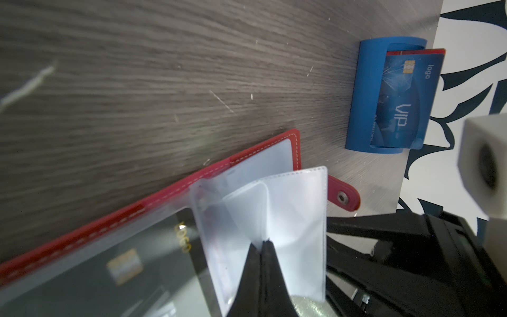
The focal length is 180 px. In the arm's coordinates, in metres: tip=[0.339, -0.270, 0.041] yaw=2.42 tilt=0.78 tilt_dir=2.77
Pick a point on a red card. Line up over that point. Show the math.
Red card: pixel (416, 51)
Going straight down, the gripper lands at: (232, 235)
Offset right in the image ~ 0.175 m
Offset up in the image ~ 0.119 m
Image right, in the arm's axes = (cos(yaw), sin(yaw)) = (cos(2.42), sin(2.42)) = (-0.751, 0.661)
Image up, in the arm's axes = (-sin(yaw), cos(yaw)) = (-0.661, -0.751)
Move = offset right * image right + offset up * image up = 0.175 * (-0.751, 0.661) + 0.119 * (-0.661, -0.751) = (-0.210, 0.026) m
Goal = tip + move = (0.339, -0.270) + (-0.210, 0.026) = (0.129, -0.244) m
Length of the move = sqrt((-0.210)**2 + 0.026**2) = 0.212 m
Lined up before moving (within 0.02 m)? 0.212 >= 0.02, so no
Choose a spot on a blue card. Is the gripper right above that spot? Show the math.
Blue card: pixel (403, 104)
Going straight down, the gripper lands at: (232, 235)
Offset right in the image ~ 0.172 m
Offset up in the image ~ 0.075 m
Image right, in the arm's axes = (cos(yaw), sin(yaw)) = (cos(2.42), sin(2.42)) = (-0.751, 0.661)
Image up, in the arm's axes = (-sin(yaw), cos(yaw)) = (-0.661, -0.751)
Move = offset right * image right + offset up * image up = 0.172 * (-0.751, 0.661) + 0.075 * (-0.661, -0.751) = (-0.179, 0.057) m
Goal = tip + move = (0.339, -0.270) + (-0.179, 0.057) = (0.160, -0.213) m
Length of the move = sqrt((-0.179)**2 + 0.057**2) = 0.188 m
Lined up (within 0.02 m)? 0.188 >= 0.02, so no
